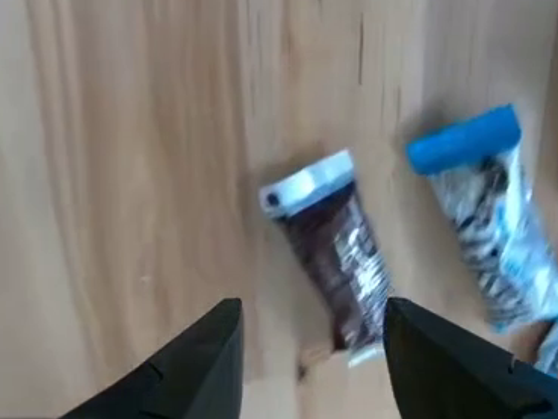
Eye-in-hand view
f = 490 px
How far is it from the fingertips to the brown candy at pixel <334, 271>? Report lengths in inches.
About 2.4 in

